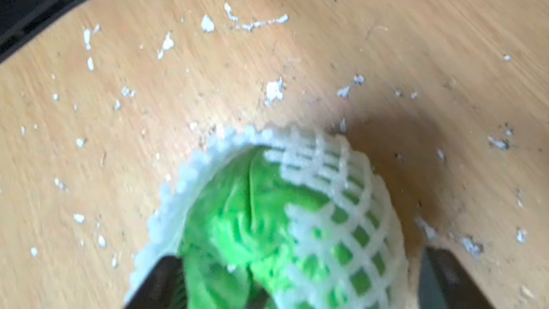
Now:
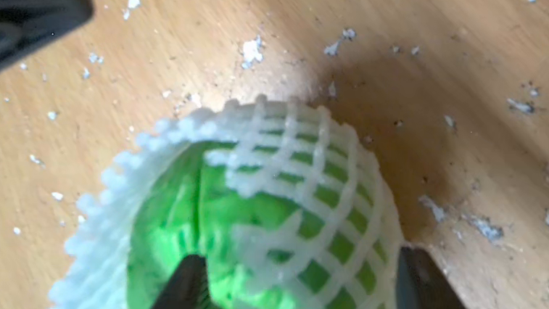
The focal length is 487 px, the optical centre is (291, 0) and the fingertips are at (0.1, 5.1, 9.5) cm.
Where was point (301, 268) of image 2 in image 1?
[332, 246]
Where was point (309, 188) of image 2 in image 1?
[338, 188]
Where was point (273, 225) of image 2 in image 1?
[314, 209]
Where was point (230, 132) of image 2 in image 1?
[279, 140]
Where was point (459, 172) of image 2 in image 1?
[448, 198]
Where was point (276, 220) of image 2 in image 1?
[315, 206]
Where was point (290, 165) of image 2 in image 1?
[323, 169]
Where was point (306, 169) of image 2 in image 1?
[334, 174]
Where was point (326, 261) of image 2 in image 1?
[350, 244]
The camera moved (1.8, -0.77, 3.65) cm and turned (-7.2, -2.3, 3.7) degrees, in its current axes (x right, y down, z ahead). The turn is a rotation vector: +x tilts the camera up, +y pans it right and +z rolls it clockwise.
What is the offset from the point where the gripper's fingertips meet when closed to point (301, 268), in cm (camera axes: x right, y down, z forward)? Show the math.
In image 1: (332, 246)
Lens distortion: small
Without the rotation = (332, 246) rotated by (7.2, 2.3, -3.7) degrees = (362, 171)
Disparity in y = 171 - 268 = -97 px
Pixels from centre = 171 - 0 = 171 px
Depth = (focal length · move down - pixels from centre · move ahead) / disparity = (487 · (-0.77) - 171 · 3.65) / (-97) = (-374.99 - 624.15) / (-97) = -999.14 / (-97) = 10.3 cm
Right of the camera ≈ 0.2 cm
Down from the camera ≈ 5.3 cm
Offset = (right, down, depth) - fingertips = (0.2, 5.3, 10.3) - (0.1, 5.1, 9.5) = (0.1, 0.2, 0.8) cm
If I closed now, would that point be between the fingertips? maybe
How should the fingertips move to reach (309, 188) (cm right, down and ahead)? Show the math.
In image 1: (338, 188)
Lens distortion: small
Without the rotation = (338, 188) rotated by (7.2, 2.3, -3.7) degrees = (365, 118)
Disparity in y = 118 - 188 = -70 px
Pixels from centre = 118 - 0 = 118 px
Depth = (focal length · move down - pixels from centre · move ahead) / disparity = (487 · (-0.77) - 118 · 3.65) / (-70) = (-374.99 - 430.7) / (-70) = -805.69 / (-70) = 11.5 cm
Right of the camera ≈ 0.4 cm
Down from the camera ≈ 4.1 cm
Offset = (right, down, depth) - fingertips = (0.4, 4.1, 11.5) - (0.1, 5.1, 9.5) = (0.3, -1.0, 2.0) cm
If I closed now, would that point be between the fingertips? no
